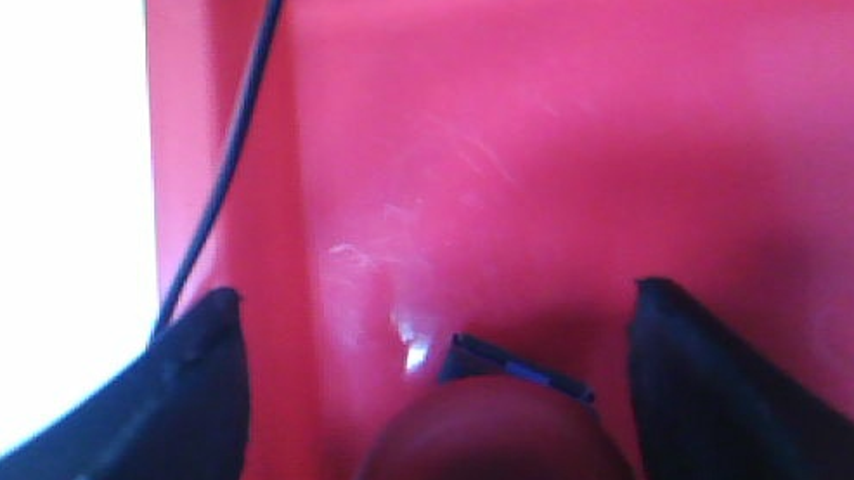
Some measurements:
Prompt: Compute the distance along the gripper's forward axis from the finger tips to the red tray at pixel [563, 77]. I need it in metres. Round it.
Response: Measured along the approach axis, the fingertips are short of the red tray at pixel [563, 77] by 0.09 metres.

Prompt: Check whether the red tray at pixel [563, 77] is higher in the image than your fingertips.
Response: Yes.

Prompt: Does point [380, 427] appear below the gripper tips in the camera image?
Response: Yes.

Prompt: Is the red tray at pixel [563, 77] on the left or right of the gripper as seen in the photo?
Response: To grasp the red tray at pixel [563, 77], the jaws have to slide right.

